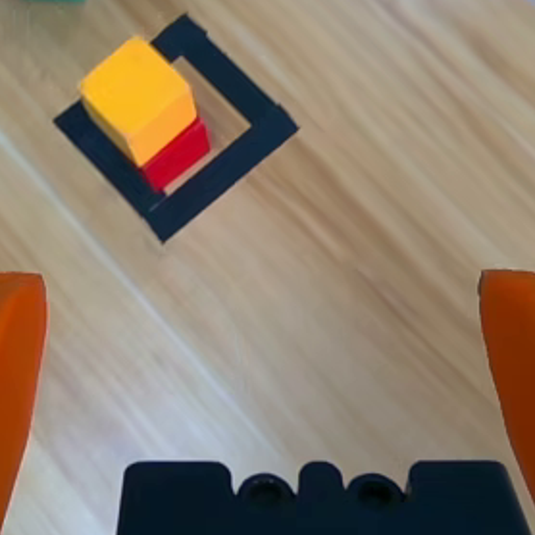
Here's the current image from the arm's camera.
Tell me the distance from the camera to the yellow cube. Use m. Digits only.
0.356
Give me the width of the yellow cube, please. Use m. Digits only.
0.049
